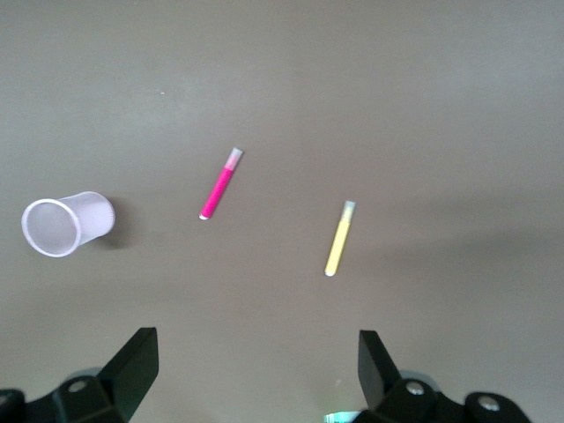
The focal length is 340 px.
Between pixel (538, 161) and pixel (119, 371), which is further from where the shot was taken?
1) pixel (538, 161)
2) pixel (119, 371)
=> 1
Estimate the camera's range to pixel (156, 220).
1) 60.1 centimetres
2) 111.3 centimetres
3) 382.4 centimetres
4) 206.3 centimetres
=> 1
Estimate depth: pixel (263, 400).
1) 66.3 centimetres
2) 128.8 centimetres
3) 34.1 centimetres
4) 250.3 centimetres
=> 1
